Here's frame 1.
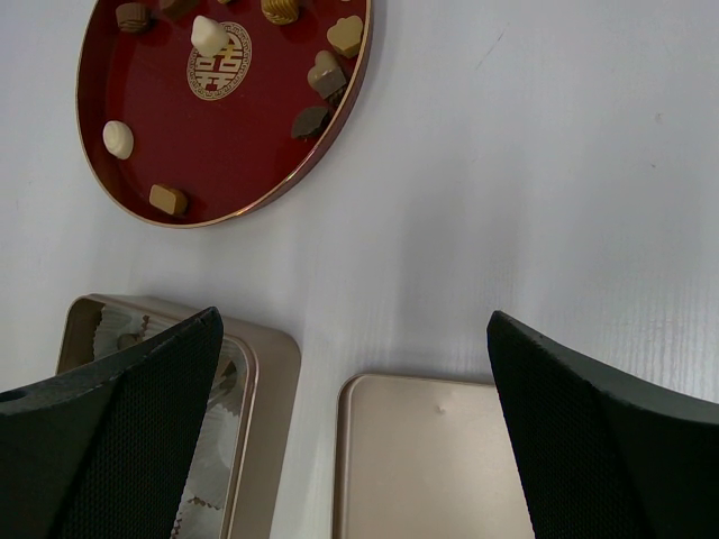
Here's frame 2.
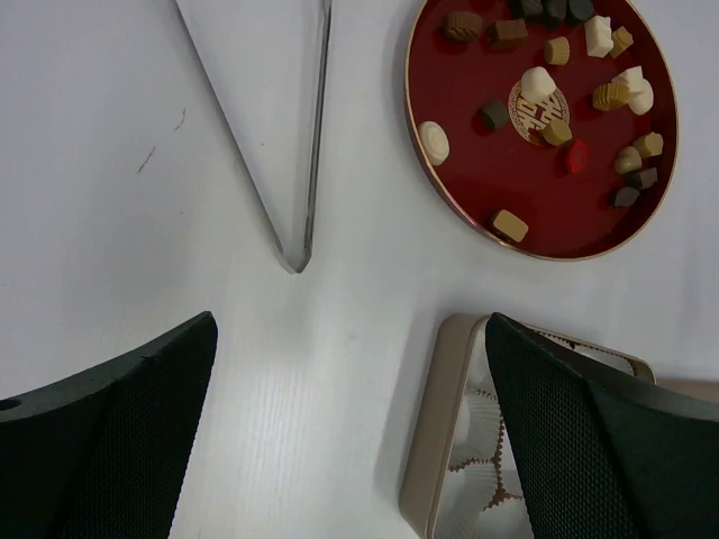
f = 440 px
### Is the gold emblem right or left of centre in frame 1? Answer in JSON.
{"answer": "left"}

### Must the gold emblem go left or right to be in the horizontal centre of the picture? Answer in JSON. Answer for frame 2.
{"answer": "left"}

